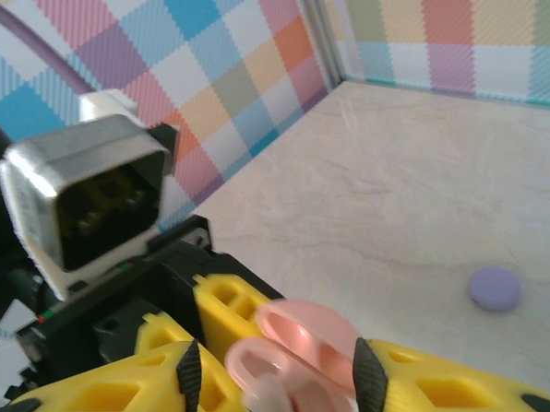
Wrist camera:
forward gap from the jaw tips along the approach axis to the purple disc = 24.6 cm.
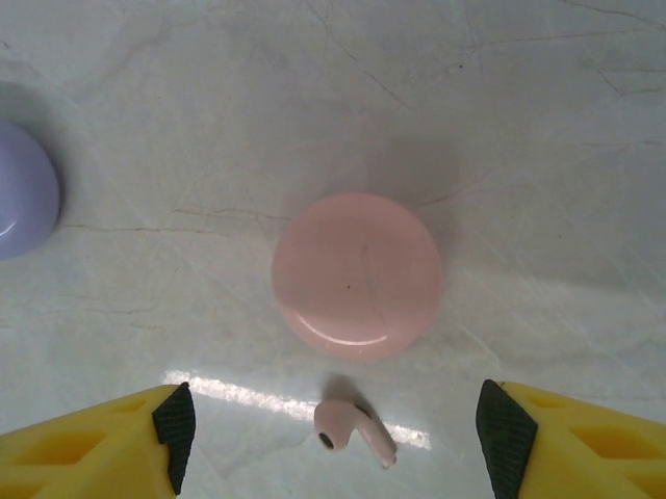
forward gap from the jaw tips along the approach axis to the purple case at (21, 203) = 5.8 cm.
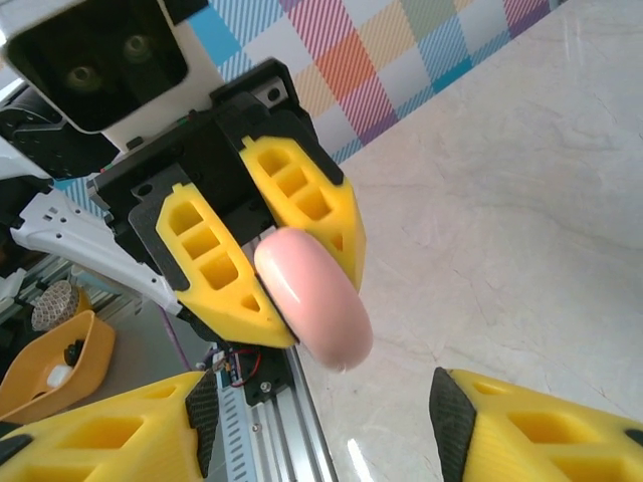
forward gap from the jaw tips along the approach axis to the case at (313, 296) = 2.2 cm.
